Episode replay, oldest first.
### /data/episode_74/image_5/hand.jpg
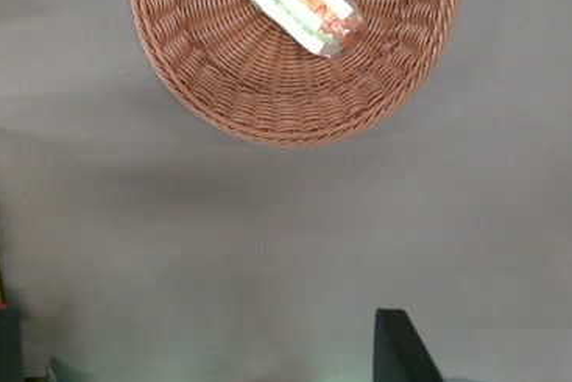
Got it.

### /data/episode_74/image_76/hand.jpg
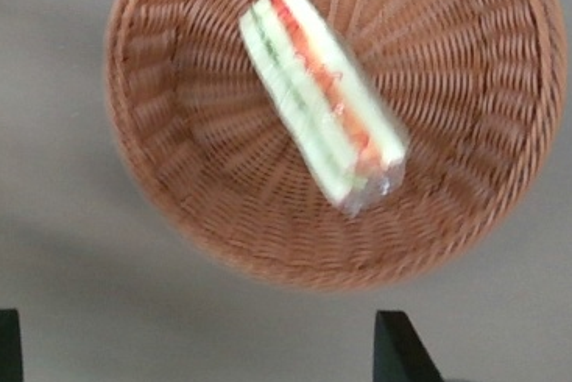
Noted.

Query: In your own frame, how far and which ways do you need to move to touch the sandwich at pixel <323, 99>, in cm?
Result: 5.7 right, then 3.6 up, then 19.1 forward
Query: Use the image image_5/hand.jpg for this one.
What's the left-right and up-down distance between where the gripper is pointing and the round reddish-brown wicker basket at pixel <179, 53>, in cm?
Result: 5.0 left, then 5.0 up
